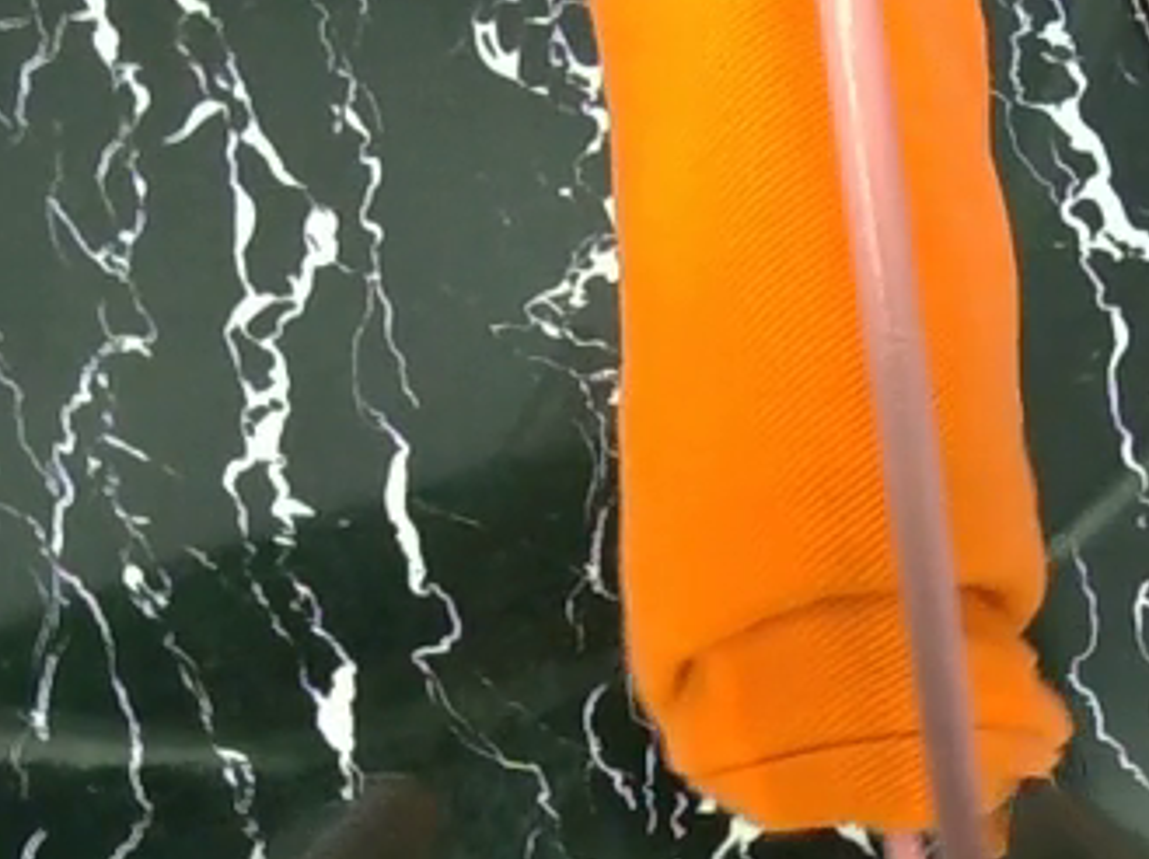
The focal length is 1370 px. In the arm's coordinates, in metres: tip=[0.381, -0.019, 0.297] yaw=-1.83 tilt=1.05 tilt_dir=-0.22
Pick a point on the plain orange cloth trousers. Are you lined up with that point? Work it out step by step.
Plain orange cloth trousers: at (766, 637)
Spot straight below the gripper: (785, 855)
Gap right in the picture ≈ 0.004 m
Gap up in the picture ≈ 0.024 m
Picture right, in the arm's axes = (cos(yaw), sin(yaw)) = (cos(-1.83), sin(-1.83)) = (-0.256, -0.967)
Picture up, in the arm's axes = (-sin(yaw), cos(yaw)) = (0.967, -0.256)
Move = gap right * picture right + gap up * picture up = 0.004 * (-0.256, -0.967) + 0.024 * (0.967, -0.256) = (0.022, -0.010) m
Target = tip + move = (0.381, -0.019) + (0.022, -0.010) = (0.403, -0.029) m
Distance to move = sqrt(0.022^2 + (-0.010)^2) = 0.024 m
Lined up (within 0.02 m)? 0.024 >= 0.02, so no
